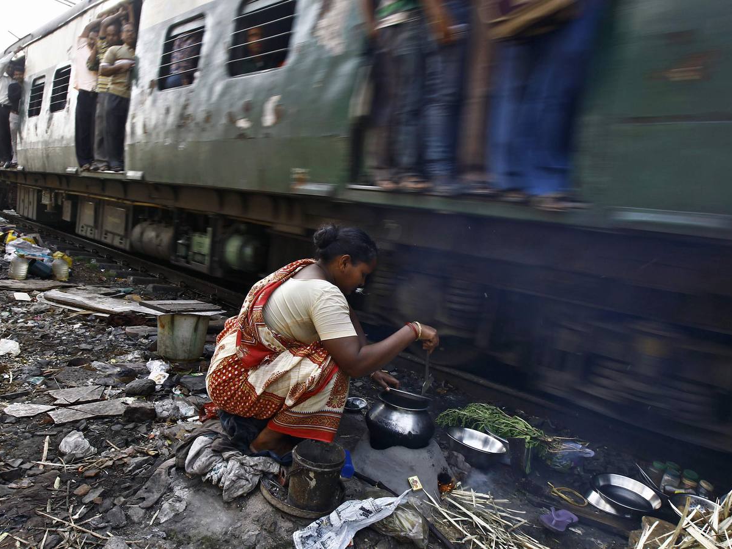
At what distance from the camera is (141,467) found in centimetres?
259

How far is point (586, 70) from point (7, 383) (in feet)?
13.3

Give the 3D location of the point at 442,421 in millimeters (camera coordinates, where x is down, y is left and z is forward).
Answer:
(967, -502, 3299)

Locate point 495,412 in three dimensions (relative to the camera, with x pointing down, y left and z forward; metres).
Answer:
(0.92, -0.86, 3.35)

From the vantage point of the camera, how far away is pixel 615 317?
2.78 meters

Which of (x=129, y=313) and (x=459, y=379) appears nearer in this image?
(x=459, y=379)

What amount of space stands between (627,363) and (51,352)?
4.18 meters

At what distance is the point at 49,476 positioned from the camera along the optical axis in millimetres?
2476

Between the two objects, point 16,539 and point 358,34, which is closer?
point 16,539

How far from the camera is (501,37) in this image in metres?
2.70

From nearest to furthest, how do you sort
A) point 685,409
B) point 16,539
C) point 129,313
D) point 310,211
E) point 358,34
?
point 16,539 → point 685,409 → point 358,34 → point 310,211 → point 129,313

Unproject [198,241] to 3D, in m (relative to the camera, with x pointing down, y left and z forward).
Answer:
(-0.40, 2.02, 6.08)

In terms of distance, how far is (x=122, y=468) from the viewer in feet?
8.45

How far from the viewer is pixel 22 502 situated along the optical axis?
2.26 meters

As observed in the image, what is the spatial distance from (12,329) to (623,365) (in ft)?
15.9

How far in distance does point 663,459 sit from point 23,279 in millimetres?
6974

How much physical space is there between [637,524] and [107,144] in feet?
23.9

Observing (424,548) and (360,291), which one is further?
(360,291)

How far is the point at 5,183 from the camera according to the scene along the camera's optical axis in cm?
1415

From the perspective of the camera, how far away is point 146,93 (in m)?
5.98

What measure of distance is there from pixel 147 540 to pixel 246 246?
3.48 m

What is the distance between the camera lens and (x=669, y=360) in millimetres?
2565

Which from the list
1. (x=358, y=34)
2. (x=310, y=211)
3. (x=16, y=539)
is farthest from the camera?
(x=310, y=211)
